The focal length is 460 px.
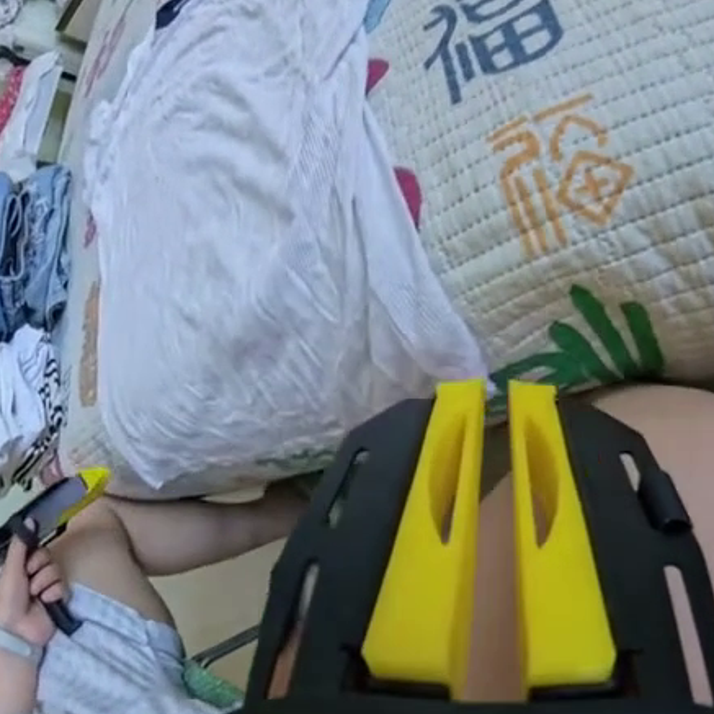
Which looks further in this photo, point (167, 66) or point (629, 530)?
point (167, 66)

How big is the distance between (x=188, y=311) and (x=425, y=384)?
191 millimetres

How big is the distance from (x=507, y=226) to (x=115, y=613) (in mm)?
531

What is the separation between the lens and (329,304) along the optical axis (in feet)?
0.848

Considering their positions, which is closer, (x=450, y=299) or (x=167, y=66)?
(x=450, y=299)

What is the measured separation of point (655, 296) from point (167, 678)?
1.730 feet

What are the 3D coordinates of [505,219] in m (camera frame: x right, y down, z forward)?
(0.059, -0.058, 0.178)

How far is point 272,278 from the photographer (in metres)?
0.270

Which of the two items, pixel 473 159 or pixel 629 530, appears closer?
pixel 629 530

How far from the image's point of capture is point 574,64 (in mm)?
158

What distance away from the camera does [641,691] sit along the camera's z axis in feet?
0.138

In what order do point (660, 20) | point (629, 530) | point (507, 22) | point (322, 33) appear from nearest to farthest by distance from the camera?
1. point (629, 530)
2. point (660, 20)
3. point (507, 22)
4. point (322, 33)

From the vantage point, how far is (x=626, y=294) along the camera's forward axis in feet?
0.543

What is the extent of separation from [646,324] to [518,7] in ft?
0.549

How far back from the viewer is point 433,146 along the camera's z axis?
202 millimetres

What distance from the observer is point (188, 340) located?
331 mm

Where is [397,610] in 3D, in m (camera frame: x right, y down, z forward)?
(0.004, 0.038, 0.064)

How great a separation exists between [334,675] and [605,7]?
9.72 inches

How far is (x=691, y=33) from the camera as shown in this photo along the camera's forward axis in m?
0.126

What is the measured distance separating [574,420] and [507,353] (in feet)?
0.402

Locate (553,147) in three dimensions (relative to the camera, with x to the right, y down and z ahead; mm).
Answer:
(73, -86, 162)

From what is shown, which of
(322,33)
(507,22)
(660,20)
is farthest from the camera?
(322,33)

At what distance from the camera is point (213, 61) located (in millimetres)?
366
